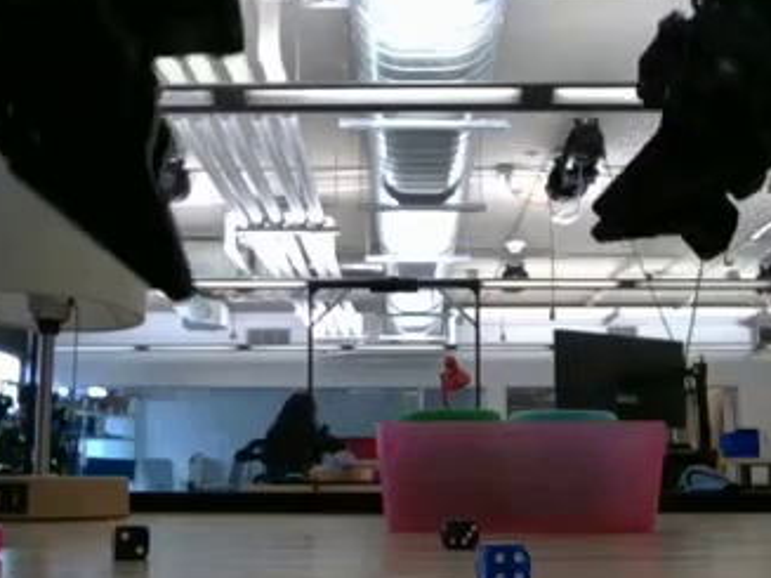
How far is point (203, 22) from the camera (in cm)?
31.0
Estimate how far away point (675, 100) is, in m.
0.434
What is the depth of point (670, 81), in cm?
48.5
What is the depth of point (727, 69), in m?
0.389
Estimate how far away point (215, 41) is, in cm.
33.6
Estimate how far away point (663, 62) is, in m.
0.474
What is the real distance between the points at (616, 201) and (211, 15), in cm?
25.6
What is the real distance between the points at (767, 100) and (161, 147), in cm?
29.5
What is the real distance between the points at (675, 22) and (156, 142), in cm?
31.6
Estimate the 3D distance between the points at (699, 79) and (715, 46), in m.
0.080
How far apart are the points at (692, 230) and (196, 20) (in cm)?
32.6
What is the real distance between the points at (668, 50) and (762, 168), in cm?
9.4
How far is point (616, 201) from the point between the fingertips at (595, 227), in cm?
2.4
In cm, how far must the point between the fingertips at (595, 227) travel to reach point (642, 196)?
3.6
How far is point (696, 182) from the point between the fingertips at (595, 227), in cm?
6.3
